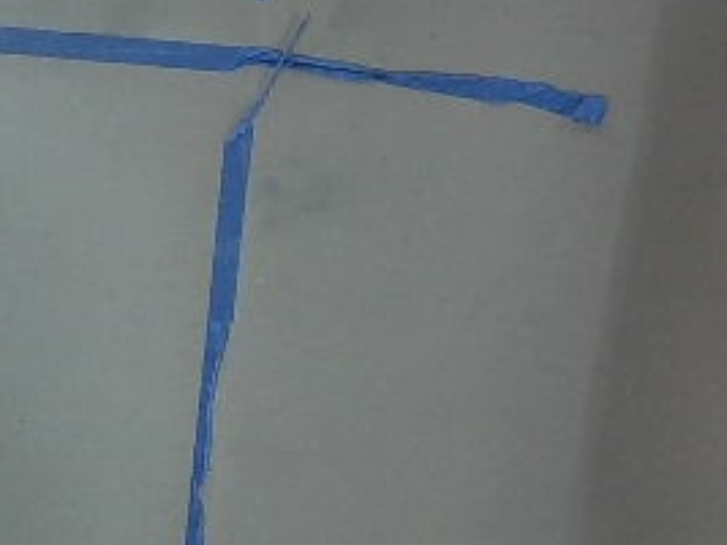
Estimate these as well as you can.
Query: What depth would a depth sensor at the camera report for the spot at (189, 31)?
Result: Approximately 452 mm
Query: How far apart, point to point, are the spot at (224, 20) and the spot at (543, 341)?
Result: Approximately 174 mm
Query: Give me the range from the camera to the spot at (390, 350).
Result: Approximately 495 mm
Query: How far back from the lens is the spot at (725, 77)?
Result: Approximately 478 mm
